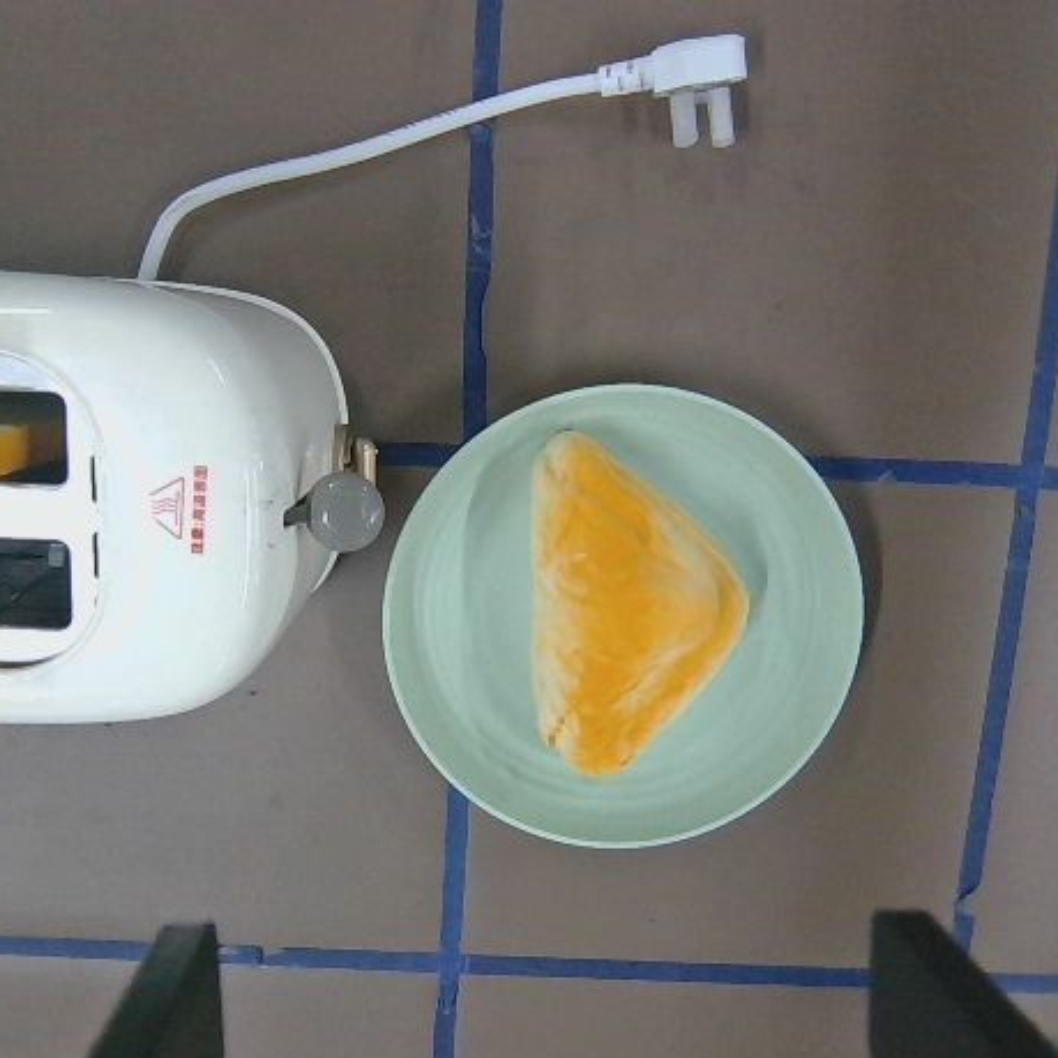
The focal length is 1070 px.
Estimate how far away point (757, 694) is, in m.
0.46
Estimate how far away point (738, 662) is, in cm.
46.0
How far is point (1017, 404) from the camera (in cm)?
44.5
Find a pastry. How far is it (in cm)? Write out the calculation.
Location: (637, 605)
Opposite edges: (640, 480), (640, 754)
Apparent size = 754 − 480 = 274 px
Physical size ≈ 11.5 cm
Distance from the camera = focal length × physical size / apparent size = 1070 × 11.5 / 274 = 44.9 cm
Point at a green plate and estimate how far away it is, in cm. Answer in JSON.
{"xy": [455, 694], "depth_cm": 46.5}
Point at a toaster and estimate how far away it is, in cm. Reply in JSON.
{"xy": [19, 494], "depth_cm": 30.0}
